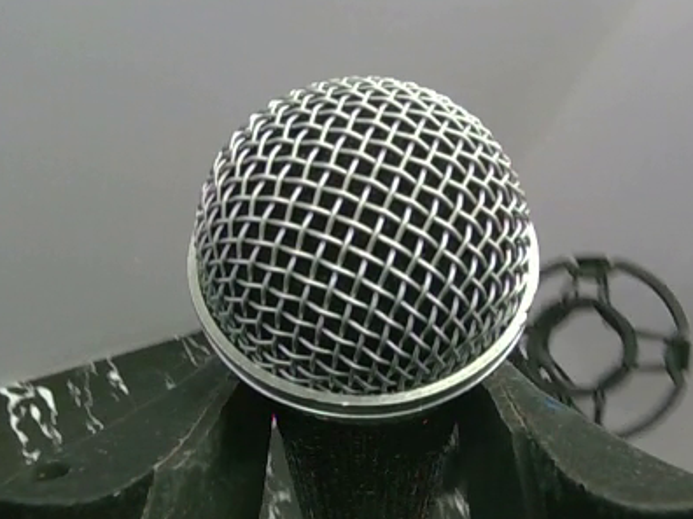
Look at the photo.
Q1. Distance from the surface at (130,243) to the surface at (662,432) in centimeters?
A1. 66.5 cm.

Q2. Guess how far the surface at (662,432) is from the lens. [centimeters]
A2. 83.2 cm.

Q3. Who is nearer to the camera, the surface at (655,147) or the surface at (86,217)?
A3. The surface at (86,217).

Q4. What's the spatial distance between the surface at (655,147) and the surface at (196,86) in centimeters?
A4. 54.2 cm.

